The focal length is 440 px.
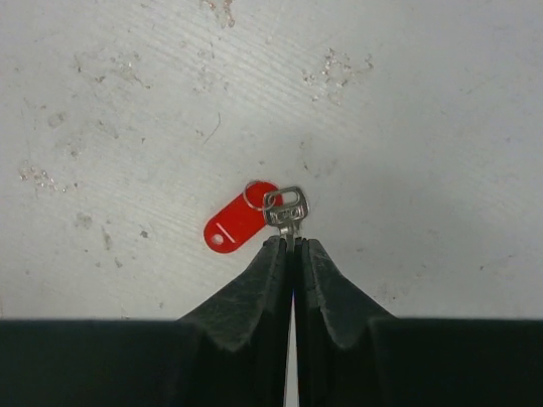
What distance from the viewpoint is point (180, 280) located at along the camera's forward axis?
25.1 cm

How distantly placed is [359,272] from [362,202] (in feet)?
0.132

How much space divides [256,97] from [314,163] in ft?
0.156

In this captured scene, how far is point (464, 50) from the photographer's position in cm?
22.6

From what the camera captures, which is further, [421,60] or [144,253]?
[144,253]

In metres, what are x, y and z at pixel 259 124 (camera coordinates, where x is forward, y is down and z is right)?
(0.236, -0.043, -0.006)

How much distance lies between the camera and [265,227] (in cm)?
24.5

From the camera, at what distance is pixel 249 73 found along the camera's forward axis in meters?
0.232

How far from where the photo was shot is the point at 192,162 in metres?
0.240

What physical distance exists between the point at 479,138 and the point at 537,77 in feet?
0.151

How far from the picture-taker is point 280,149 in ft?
0.780

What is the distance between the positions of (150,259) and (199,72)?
10.6cm

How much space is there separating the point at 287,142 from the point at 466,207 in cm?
10.7

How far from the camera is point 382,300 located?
25.0cm

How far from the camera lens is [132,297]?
0.832 ft

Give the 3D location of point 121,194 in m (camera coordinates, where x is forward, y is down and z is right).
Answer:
(0.244, -0.005, -0.081)

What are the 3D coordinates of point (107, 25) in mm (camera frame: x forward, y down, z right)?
(230, -93, -85)

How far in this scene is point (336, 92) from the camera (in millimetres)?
232
